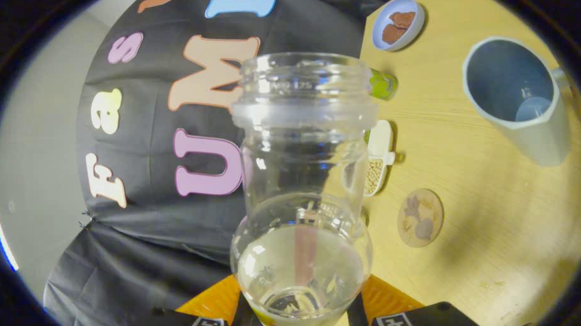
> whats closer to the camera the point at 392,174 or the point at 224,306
Closer: the point at 224,306
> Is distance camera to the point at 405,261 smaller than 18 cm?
Nope.
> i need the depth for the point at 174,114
The point at 174,114 sits about 68.6 cm away.
